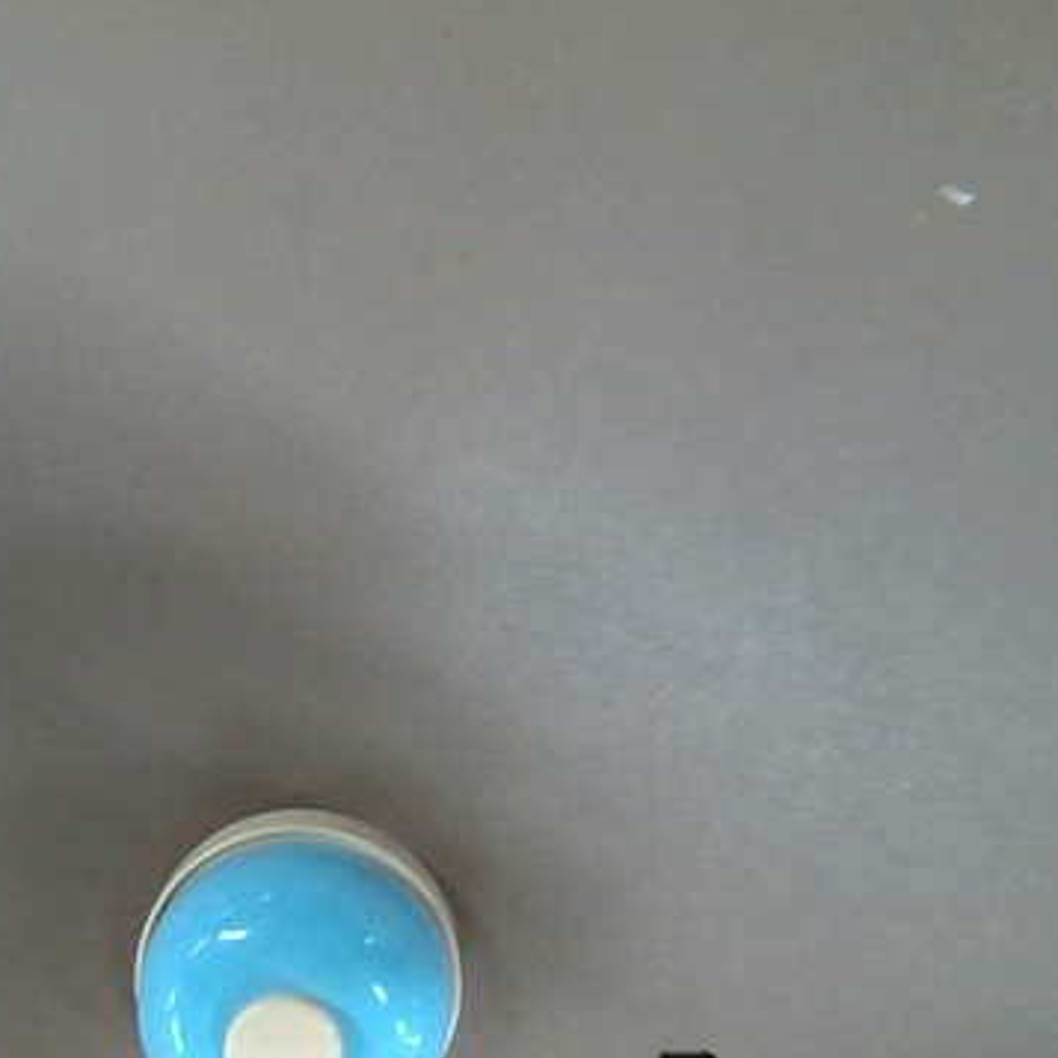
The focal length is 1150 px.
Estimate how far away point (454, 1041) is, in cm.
23.4
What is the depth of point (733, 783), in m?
0.229
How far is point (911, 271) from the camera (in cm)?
22.0
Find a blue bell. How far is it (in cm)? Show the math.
Position in the image: (300, 979)
Edges: (134, 985), (460, 985)
Apparent size = 460 − 134 = 326 px
Actual size ≈ 5.9 cm
Distance = focal length × actual size ÷ apparent size = 1150 × 5.9 ÷ 326 = 20.8 cm
